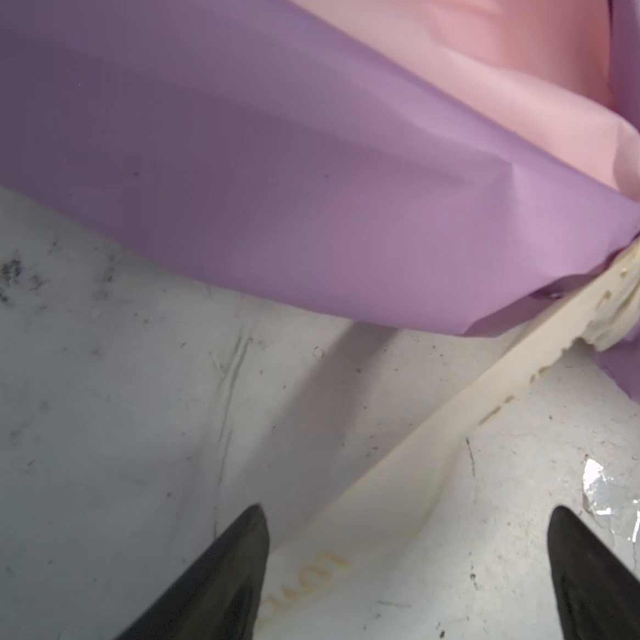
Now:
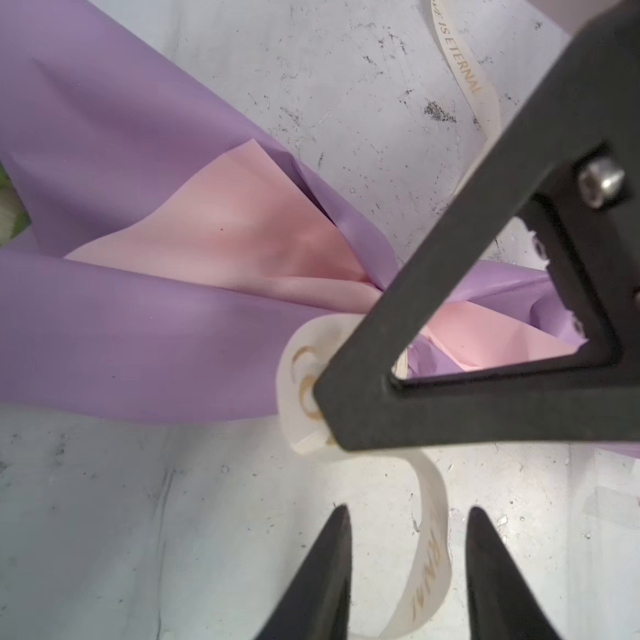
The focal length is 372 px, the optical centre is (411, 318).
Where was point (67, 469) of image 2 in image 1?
[114, 304]
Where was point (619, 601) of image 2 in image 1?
out of view
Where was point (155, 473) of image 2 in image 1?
[224, 337]
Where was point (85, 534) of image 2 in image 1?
[131, 395]
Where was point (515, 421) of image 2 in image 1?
moved
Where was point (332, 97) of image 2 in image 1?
out of view
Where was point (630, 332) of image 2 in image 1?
moved
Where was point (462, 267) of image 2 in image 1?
moved
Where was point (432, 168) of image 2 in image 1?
out of view
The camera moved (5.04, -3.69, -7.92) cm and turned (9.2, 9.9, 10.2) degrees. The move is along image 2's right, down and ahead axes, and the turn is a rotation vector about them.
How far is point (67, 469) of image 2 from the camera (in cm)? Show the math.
In image 1: (114, 304)
Lens distortion: small, but non-square pixels can throw off triangulation
Depth ≈ 19.4 cm
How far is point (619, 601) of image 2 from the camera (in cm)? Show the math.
In image 1: out of view, so can't triangulate
Depth ≈ 22.6 cm
